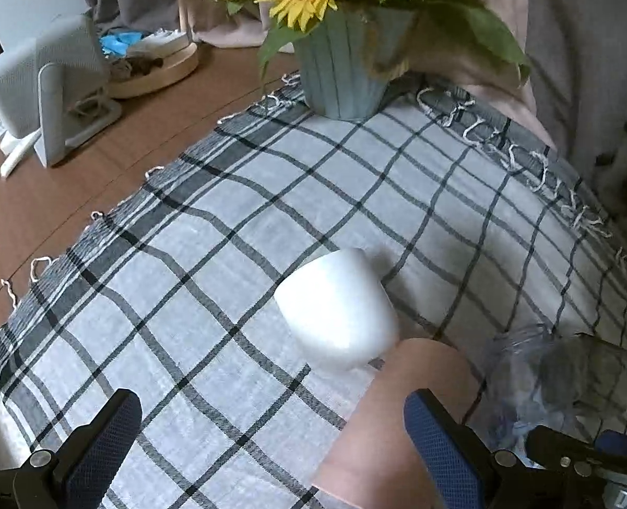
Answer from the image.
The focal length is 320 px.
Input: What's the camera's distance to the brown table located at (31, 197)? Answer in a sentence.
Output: Looking through the camera, the brown table located at (31, 197) is about 29.4 cm away.
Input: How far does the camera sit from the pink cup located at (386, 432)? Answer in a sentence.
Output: By my estimate, the pink cup located at (386, 432) is 14.1 cm from the camera.
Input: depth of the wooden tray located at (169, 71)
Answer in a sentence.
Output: The estimated depth of the wooden tray located at (169, 71) from the camera is 39.6 cm.
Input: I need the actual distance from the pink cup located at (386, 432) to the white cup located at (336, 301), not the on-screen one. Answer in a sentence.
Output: The straight-line distance between the pink cup located at (386, 432) and the white cup located at (336, 301) is 7.5 cm.
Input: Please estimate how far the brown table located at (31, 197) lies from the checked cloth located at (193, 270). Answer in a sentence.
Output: The distance of the brown table located at (31, 197) from the checked cloth located at (193, 270) is about 28.6 cm.
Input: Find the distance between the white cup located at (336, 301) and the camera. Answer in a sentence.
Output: The camera is separated from the white cup located at (336, 301) by 17.6 cm.
